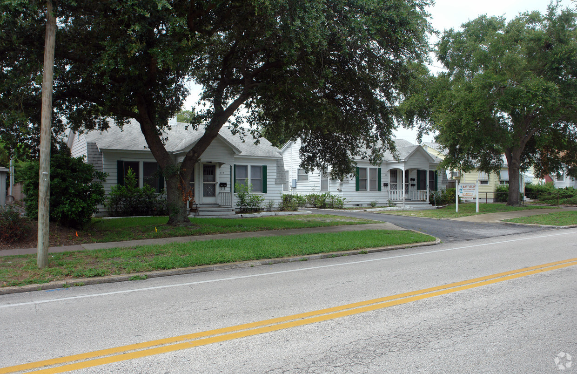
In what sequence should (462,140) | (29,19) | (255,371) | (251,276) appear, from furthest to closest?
(462,140) > (29,19) > (251,276) > (255,371)

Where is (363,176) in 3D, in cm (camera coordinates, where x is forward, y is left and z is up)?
(2892, -556, 80)

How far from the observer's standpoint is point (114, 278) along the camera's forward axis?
7.58m

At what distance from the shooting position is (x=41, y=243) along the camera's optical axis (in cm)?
800

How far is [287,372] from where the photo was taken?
361 cm

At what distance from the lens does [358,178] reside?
1127 inches

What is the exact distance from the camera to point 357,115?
14.6 m

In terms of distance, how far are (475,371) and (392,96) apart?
12.4m

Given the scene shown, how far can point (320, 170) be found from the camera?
18.5m

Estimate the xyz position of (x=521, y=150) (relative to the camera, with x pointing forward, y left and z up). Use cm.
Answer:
(2650, -1587, 247)

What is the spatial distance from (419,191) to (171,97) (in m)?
21.9

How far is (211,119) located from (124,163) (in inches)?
282

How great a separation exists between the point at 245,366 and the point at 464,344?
238 centimetres

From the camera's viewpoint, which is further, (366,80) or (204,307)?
(366,80)

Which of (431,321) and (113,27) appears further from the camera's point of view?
(113,27)

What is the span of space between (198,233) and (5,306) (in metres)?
7.32

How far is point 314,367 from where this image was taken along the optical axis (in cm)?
370

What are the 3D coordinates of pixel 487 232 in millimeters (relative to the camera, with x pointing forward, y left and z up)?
(15242, -7799, -1788)

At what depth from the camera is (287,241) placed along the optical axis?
37.6ft

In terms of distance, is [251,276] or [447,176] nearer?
[251,276]

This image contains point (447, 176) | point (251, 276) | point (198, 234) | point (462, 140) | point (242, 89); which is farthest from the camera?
point (447, 176)

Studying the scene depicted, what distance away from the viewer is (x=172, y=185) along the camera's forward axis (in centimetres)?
1407

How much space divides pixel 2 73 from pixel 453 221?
63.6 feet
